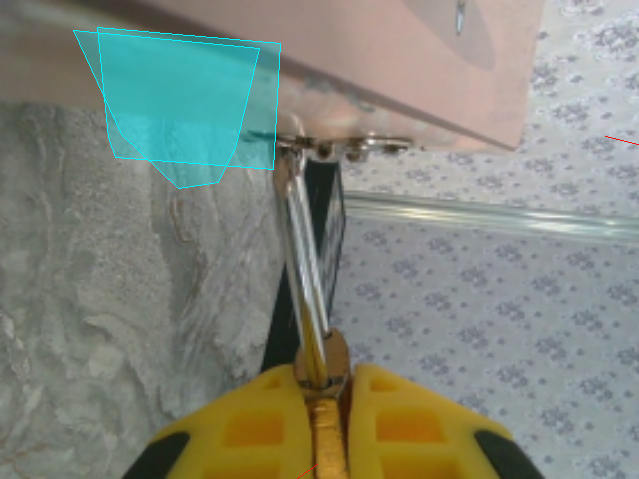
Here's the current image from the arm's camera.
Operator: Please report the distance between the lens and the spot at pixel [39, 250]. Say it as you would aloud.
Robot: Five inches.
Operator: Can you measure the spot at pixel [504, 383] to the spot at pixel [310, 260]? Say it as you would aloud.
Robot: Twenty-seven inches.
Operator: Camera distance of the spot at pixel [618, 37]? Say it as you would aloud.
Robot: Eighteen inches.
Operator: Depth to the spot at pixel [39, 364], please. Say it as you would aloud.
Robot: Six inches.
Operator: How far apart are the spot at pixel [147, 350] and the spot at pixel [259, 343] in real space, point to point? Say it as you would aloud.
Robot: Eight inches.
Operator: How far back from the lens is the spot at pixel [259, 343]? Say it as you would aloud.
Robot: Sixteen inches.
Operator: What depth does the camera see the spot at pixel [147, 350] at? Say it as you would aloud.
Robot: Eight inches.
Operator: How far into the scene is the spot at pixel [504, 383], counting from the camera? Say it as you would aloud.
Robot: Twenty-five inches.
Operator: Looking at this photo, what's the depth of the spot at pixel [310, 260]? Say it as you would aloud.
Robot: Three inches.
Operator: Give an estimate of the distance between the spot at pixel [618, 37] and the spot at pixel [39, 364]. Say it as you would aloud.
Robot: Twenty-four inches.
